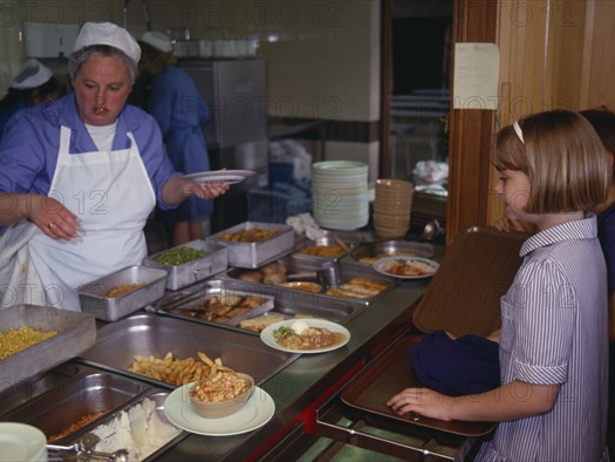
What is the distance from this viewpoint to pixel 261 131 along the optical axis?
17.0 ft

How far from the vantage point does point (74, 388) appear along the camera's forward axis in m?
1.65

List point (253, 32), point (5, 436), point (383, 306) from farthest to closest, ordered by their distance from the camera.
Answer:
1. point (253, 32)
2. point (383, 306)
3. point (5, 436)

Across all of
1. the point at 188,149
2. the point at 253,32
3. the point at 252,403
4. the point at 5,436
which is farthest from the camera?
the point at 253,32

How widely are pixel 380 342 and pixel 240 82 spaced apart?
3.36 metres

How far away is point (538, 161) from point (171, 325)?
1.14 m

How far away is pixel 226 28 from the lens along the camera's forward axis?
570 centimetres

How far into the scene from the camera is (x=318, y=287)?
2.56m

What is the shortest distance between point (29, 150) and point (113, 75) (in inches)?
14.2

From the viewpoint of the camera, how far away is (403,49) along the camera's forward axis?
5.49 metres

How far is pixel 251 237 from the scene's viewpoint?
268 centimetres

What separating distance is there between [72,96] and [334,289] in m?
1.14

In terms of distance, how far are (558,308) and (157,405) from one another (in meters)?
0.90

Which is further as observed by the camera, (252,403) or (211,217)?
(211,217)

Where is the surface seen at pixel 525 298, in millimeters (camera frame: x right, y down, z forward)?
(455, 141, 1459)

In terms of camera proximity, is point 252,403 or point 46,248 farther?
point 46,248

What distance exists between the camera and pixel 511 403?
150 centimetres

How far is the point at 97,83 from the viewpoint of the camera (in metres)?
2.22

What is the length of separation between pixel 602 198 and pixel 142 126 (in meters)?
1.58

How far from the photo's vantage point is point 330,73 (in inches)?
205

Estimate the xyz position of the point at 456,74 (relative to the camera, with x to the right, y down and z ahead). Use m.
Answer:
(0.55, -0.58, 2.58)

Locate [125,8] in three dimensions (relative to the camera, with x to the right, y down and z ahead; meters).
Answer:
(-1.35, -1.66, 5.15)

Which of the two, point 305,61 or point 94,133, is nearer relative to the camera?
point 94,133
